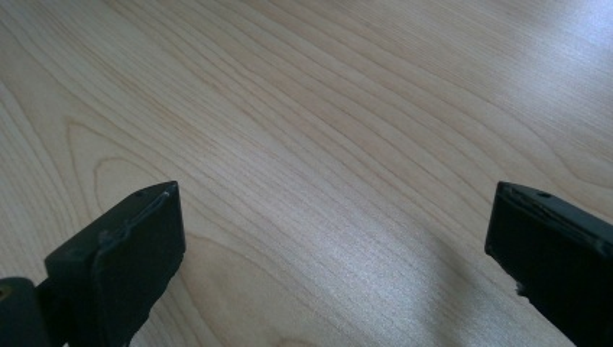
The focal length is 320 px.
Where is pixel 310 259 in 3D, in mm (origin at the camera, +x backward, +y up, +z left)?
(-109, -30, -1)

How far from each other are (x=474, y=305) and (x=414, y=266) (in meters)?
0.02

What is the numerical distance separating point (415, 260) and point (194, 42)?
14.9cm

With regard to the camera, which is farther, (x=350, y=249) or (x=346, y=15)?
(x=346, y=15)

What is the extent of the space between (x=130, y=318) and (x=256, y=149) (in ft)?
0.26

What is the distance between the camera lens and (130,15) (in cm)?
17.6

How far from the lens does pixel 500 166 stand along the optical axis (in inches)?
4.97

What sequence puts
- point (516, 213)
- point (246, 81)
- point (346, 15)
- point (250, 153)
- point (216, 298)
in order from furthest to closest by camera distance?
point (346, 15) > point (246, 81) > point (250, 153) > point (216, 298) > point (516, 213)

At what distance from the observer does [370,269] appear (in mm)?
107

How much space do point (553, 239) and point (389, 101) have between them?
0.304 ft

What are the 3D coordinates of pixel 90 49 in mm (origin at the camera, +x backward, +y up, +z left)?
(-162, 64, 112)

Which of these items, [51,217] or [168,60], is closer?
[51,217]

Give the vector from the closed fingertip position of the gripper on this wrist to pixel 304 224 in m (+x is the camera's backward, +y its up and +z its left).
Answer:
(-0.002, -0.012, 0.009)

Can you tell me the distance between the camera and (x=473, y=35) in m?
0.17

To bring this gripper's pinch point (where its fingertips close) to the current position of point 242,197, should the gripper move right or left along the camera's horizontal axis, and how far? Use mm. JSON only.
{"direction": "left", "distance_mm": 33}

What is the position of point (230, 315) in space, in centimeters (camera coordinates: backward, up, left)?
(-10.0, -4.6, 2.4)

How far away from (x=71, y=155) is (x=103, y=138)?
0.54 inches

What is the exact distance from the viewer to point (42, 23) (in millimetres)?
172

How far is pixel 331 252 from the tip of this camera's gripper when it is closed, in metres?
0.02

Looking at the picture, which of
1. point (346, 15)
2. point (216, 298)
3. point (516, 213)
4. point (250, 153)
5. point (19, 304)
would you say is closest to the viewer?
point (19, 304)

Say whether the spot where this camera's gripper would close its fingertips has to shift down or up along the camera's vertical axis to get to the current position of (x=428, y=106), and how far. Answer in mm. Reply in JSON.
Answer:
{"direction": "up", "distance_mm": 37}

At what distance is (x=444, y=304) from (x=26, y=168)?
6.54 inches

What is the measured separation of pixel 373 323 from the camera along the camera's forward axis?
0.10 metres

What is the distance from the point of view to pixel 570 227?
6.1cm

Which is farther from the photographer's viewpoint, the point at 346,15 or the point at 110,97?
the point at 346,15

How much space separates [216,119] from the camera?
13.9 centimetres

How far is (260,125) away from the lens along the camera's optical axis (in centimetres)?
13.7
